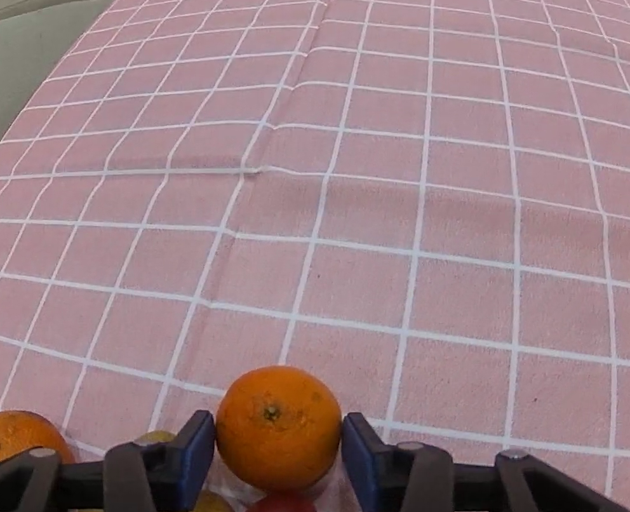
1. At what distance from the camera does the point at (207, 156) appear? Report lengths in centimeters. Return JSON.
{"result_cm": 25.8}
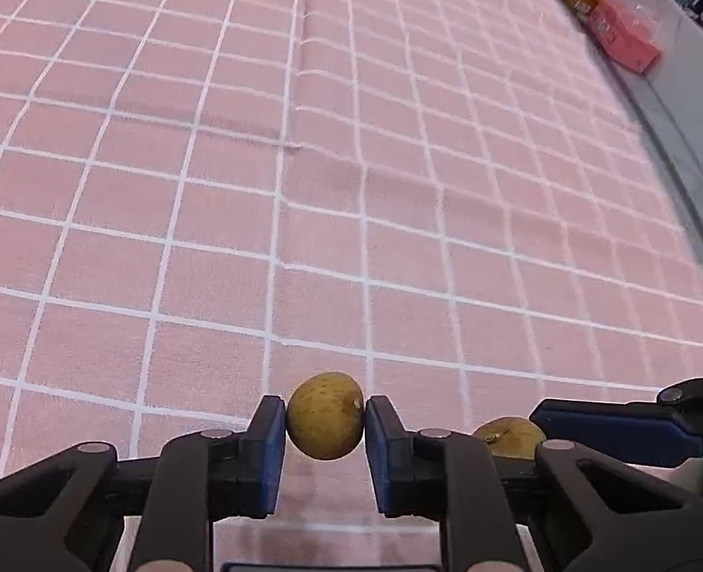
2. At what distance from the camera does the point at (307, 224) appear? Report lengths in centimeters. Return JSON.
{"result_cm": 27.1}
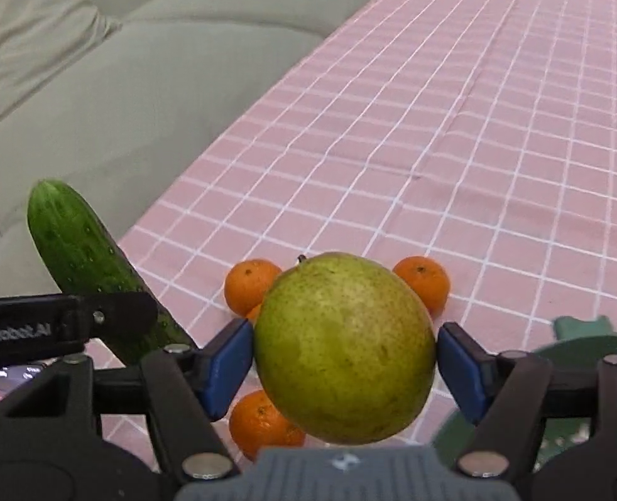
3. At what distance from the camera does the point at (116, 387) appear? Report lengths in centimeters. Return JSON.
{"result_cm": 8.9}
